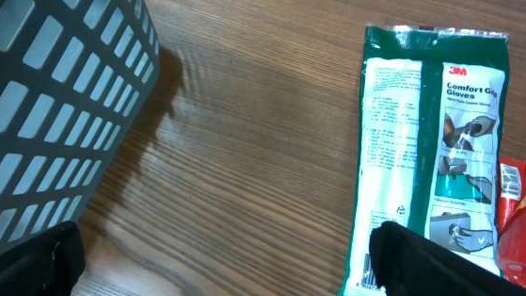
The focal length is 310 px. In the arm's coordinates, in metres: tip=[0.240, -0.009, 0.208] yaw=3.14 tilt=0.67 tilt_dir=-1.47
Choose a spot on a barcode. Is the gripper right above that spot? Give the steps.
Barcode: pixel (511, 179)
Spot straight below the gripper: (246, 209)
Offset right in the image: about 0.251 m
Offset up in the image: about 0.030 m
Image right, in the arm's axes = (cos(yaw), sin(yaw)) = (cos(3.14), sin(3.14)) = (-1.000, 0.002)
Image up, in the arm's axes = (-sin(yaw), cos(yaw)) = (-0.002, -1.000)
Move = offset right * image right + offset up * image up = 0.251 * (-1.000, 0.002) + 0.030 * (-0.002, -1.000) = (-0.251, -0.029) m
New position = tip + move = (0.240, -0.009) + (-0.251, -0.029) = (-0.011, -0.038) m
Length of the move = sqrt((-0.251)^2 + (-0.029)^2) = 0.253 m
Lined up (within 0.02 m)? 0.253 >= 0.02, so no
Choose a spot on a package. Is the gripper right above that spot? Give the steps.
Package: pixel (434, 77)
Spot straight below the gripper: (246, 209)
Offset right in the image: about 0.187 m
Offset up in the image: about 0.129 m
Image right, in the arm's axes = (cos(yaw), sin(yaw)) = (cos(3.14), sin(3.14)) = (-1.000, 0.002)
Image up, in the arm's axes = (-sin(yaw), cos(yaw)) = (-0.002, -1.000)
Move = offset right * image right + offset up * image up = 0.187 * (-1.000, 0.002) + 0.129 * (-0.002, -1.000) = (-0.187, -0.129) m
New position = tip + move = (0.240, -0.009) + (-0.187, -0.129) = (0.053, -0.138) m
Length of the move = sqrt((-0.187)^2 + (-0.129)^2) = 0.227 m
Lined up (within 0.02 m)? 0.227 >= 0.02, so no
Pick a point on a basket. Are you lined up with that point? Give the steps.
Basket: pixel (45, 43)
Spot straight below the gripper: (246, 209)
Offset right in the image: about -0.095 m
Offset up in the image: about 0.087 m
Image right, in the arm's axes = (cos(yaw), sin(yaw)) = (cos(3.14), sin(3.14)) = (-1.000, 0.002)
Image up, in the arm's axes = (-sin(yaw), cos(yaw)) = (-0.002, -1.000)
Move = offset right * image right + offset up * image up = -0.095 * (-1.000, 0.002) + 0.087 * (-0.002, -1.000) = (0.095, -0.087) m
New position = tip + move = (0.240, -0.009) + (0.095, -0.087) = (0.335, -0.096) m
Length of the move = sqrt(0.095^2 + (-0.087)^2) = 0.129 m
Lined up (within 0.02 m)? 0.129 >= 0.02, so no
